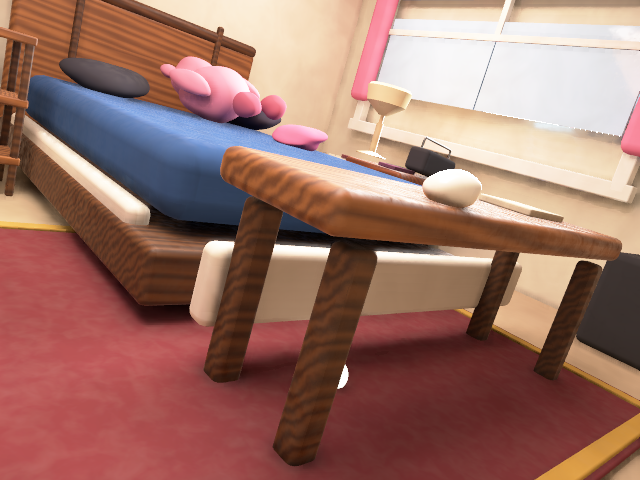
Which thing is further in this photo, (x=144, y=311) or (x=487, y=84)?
(x=487, y=84)

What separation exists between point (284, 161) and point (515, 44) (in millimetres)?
3115

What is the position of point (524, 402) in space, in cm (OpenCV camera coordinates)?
(67.9, 53.9, 164.0)

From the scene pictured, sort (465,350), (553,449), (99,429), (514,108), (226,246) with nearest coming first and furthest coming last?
(99,429), (226,246), (553,449), (465,350), (514,108)

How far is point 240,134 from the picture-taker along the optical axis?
8.446 feet

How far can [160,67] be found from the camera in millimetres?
3296

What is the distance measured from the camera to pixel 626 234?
3.009 m

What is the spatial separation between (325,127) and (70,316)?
3940 mm

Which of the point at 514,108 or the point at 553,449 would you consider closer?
the point at 553,449

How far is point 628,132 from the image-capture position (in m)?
2.879

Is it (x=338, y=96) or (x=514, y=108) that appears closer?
(x=514, y=108)

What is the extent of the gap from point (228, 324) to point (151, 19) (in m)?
3.040

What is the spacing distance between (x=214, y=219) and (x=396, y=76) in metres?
3.166

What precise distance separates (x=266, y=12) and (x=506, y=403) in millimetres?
3693

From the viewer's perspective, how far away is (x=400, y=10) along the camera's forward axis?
14.451ft

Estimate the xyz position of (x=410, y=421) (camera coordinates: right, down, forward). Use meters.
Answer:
(0.242, 0.485, 1.320)

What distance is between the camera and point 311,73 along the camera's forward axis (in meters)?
4.655

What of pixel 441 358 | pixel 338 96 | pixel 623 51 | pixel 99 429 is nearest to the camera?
pixel 99 429

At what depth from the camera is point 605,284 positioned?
2.545 m

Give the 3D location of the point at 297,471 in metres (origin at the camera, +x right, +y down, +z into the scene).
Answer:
(-0.046, 0.472, 1.007)

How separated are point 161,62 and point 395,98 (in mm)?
1736

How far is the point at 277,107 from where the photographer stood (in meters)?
3.068

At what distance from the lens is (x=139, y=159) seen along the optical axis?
1.602 m
